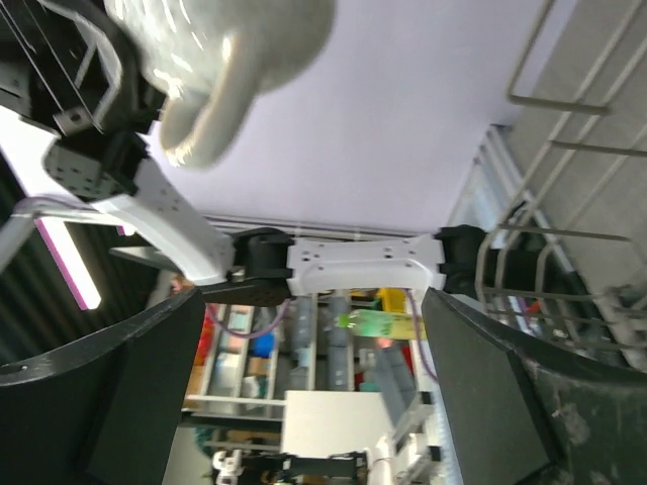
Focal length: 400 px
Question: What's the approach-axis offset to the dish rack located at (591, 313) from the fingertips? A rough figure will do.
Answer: 14 cm.

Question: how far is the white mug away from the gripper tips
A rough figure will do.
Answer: 10 cm.

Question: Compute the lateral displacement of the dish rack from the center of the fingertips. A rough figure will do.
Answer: 30 cm to the right.

